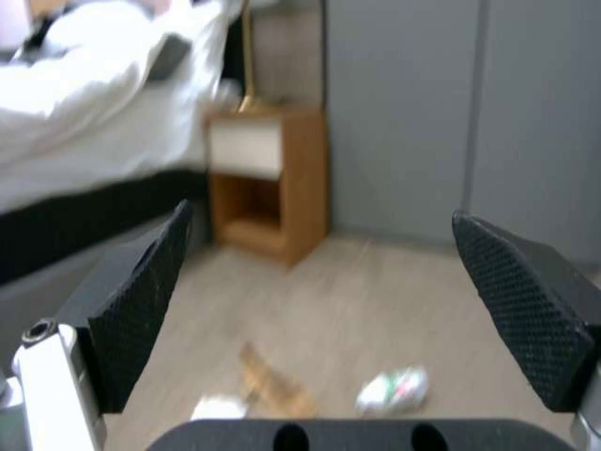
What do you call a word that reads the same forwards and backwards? A word that reads the same both ways is called a palindrome.
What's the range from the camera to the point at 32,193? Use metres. 0.691
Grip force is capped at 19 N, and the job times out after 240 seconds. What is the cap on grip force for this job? 19 N
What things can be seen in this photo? A bed with white bedding, a wooden nightstand, grey cabinet doors, a few blurry items on the floor, and the gripper
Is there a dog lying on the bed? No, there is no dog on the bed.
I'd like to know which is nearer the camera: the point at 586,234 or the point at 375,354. point at 375,354
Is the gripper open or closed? The gripper is open, with its two fingers spread apart.
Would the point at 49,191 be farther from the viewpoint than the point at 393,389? yes
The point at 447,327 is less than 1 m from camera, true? yes
